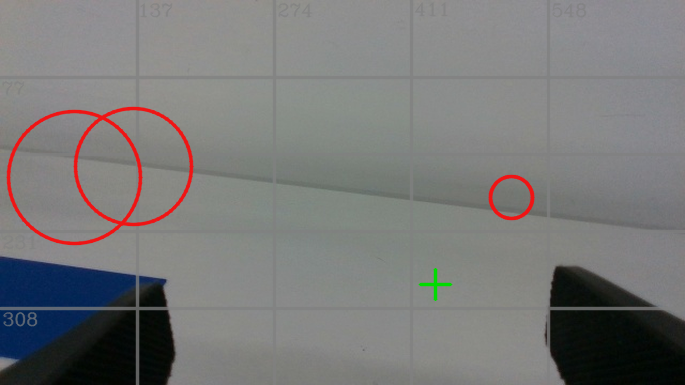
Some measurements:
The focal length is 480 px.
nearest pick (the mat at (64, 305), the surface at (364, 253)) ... The mat at (64, 305)
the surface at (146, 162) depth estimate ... 26.7 inches
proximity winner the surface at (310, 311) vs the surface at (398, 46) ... The surface at (310, 311)
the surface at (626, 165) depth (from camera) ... 26.0 inches
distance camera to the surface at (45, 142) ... 26.4 inches
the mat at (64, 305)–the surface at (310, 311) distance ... 7.8 inches
